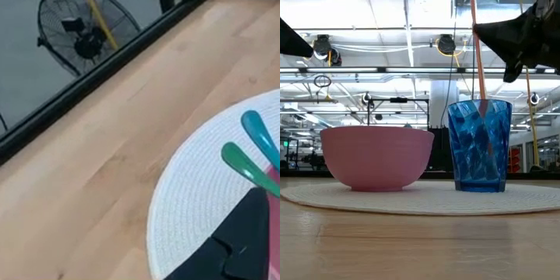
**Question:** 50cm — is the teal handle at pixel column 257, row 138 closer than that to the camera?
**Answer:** Yes

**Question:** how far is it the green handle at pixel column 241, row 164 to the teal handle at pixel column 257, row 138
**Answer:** 2.8cm

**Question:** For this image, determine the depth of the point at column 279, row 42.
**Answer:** 54.6cm

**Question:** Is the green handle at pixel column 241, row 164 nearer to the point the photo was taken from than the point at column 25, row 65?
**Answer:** Yes

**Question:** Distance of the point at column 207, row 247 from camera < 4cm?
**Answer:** No

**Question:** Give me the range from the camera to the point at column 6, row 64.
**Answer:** 287.4cm

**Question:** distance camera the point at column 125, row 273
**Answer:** 32.7cm

